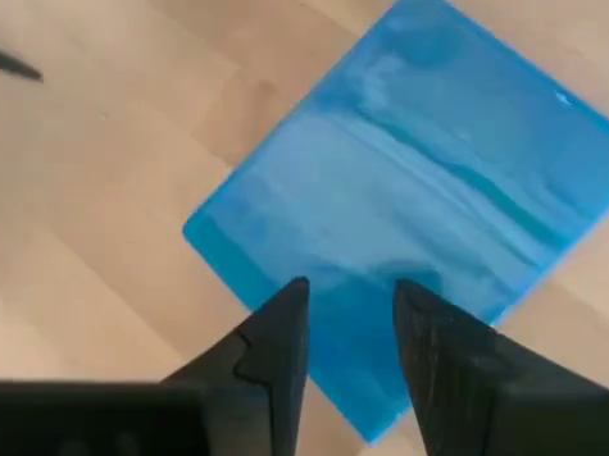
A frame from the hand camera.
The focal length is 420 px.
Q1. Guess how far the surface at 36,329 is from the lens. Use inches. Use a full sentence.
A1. The estimated depth of the surface at 36,329 from the camera is 9.3 inches.

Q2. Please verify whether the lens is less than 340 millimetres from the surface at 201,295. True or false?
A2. true

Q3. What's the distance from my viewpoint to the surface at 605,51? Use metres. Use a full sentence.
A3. The depth of the surface at 605,51 is 0.191 metres.

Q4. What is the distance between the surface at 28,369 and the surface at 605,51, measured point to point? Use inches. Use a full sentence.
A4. The segment joining the surface at 28,369 and the surface at 605,51 has a length of 13.4 inches.

